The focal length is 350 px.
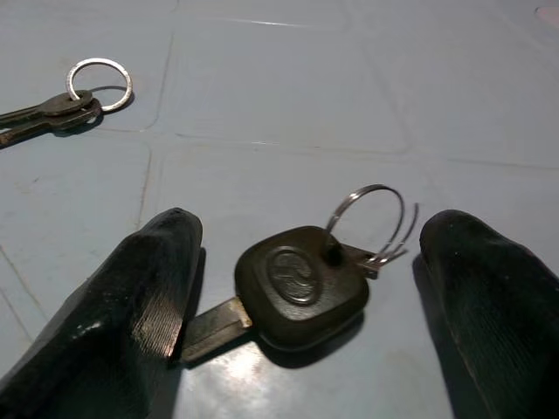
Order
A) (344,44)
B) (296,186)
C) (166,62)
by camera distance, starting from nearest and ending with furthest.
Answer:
(296,186) < (166,62) < (344,44)

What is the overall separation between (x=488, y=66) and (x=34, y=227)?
0.235 metres

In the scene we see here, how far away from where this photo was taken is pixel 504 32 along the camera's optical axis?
237mm

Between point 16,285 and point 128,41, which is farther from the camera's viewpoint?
point 128,41

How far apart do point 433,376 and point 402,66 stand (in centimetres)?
16.2

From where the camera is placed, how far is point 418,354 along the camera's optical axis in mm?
93

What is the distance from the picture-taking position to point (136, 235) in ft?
0.253

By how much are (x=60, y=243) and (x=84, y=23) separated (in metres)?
0.154

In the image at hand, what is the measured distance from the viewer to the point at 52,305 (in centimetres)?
9.5

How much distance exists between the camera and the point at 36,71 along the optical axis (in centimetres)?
16.5

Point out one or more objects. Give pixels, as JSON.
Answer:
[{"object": "wire ring", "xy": [401, 215]}]

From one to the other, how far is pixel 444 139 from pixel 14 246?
6.50 inches

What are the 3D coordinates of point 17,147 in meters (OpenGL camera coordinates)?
(-0.099, 0.021, -0.133)

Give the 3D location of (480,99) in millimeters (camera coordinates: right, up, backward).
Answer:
(103, 53, -180)

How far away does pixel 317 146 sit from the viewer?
5.71 inches

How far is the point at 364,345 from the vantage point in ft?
0.307

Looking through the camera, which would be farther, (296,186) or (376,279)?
(296,186)

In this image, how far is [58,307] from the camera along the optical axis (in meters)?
0.094
